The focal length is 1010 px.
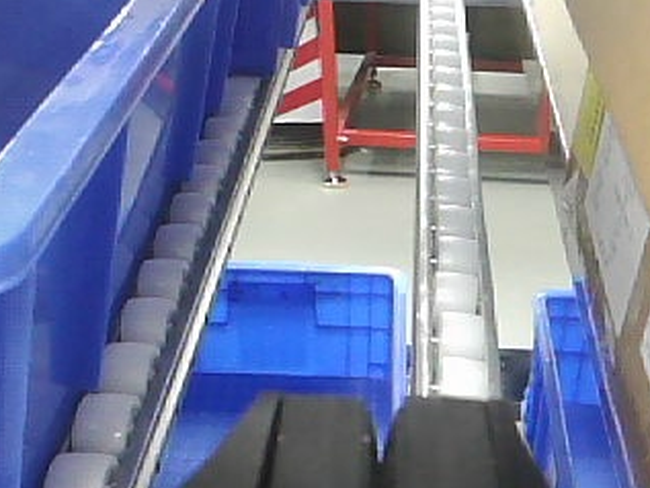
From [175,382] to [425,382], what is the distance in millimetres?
116

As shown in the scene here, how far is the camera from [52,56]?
651 mm

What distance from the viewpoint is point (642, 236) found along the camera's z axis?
0.407 metres

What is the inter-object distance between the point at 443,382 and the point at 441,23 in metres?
0.511

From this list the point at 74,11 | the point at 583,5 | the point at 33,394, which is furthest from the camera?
the point at 74,11

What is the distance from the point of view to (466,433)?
0.104m

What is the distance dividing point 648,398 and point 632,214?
100mm

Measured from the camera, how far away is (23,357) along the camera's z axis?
0.280 metres

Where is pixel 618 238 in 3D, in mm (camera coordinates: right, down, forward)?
(138, -2, 474)

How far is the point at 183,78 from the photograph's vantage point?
0.506 m

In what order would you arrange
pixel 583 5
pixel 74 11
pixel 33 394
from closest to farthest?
1. pixel 33 394
2. pixel 583 5
3. pixel 74 11

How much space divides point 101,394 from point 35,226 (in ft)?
0.673

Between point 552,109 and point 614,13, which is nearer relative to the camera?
point 614,13

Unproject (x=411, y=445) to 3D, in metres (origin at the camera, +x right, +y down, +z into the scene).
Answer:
(0.009, 0.020, 0.101)

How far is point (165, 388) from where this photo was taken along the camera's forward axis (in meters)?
0.457

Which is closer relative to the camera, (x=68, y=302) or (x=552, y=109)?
(x=68, y=302)

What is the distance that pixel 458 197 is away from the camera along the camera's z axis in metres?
0.603

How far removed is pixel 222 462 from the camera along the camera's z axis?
0.328 feet

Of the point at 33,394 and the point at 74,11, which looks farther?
the point at 74,11

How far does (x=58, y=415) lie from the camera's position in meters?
0.387

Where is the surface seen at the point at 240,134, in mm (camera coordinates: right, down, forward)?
(-54, -70, 650)

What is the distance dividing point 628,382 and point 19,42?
1.444 feet

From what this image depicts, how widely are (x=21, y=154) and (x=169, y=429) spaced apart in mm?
215
